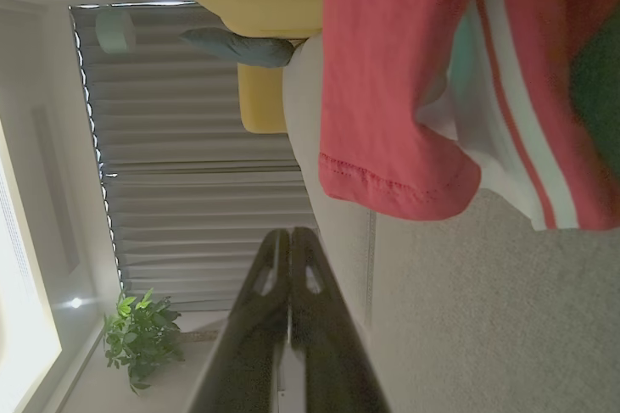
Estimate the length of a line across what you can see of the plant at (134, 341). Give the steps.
Real span ≈ 61.5 cm
Endpoints: (104, 344), (176, 338)
Apparent span = √((176 − 104)² + (344 − 338)²) = 72 px
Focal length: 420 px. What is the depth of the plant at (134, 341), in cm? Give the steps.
Depth = focal length × real span / apparent span = 420 × 61.5 / 72 = 358.8 cm
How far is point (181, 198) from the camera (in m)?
4.116
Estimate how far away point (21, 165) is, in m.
3.274
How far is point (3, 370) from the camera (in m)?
3.024
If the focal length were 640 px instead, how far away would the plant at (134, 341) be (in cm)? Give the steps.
Depth = focal length × real span / apparent span = 640 × 61.5 / 72 = 546.7 cm
